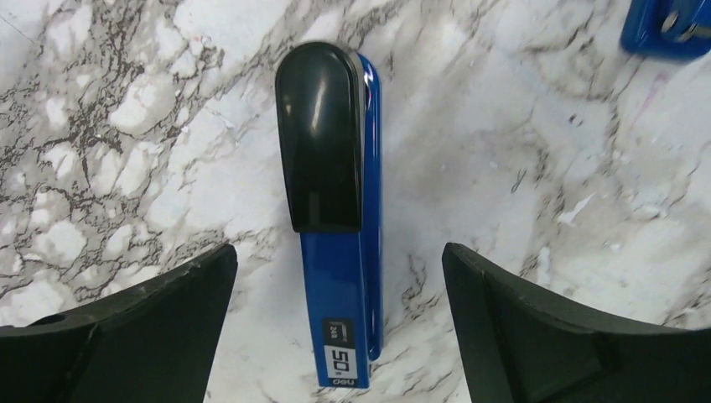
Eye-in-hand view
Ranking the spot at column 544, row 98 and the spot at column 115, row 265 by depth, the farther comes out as the spot at column 115, row 265.
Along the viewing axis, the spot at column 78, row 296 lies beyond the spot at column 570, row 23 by 5.0 centimetres.
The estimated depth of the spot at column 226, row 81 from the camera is 17.4 centimetres.
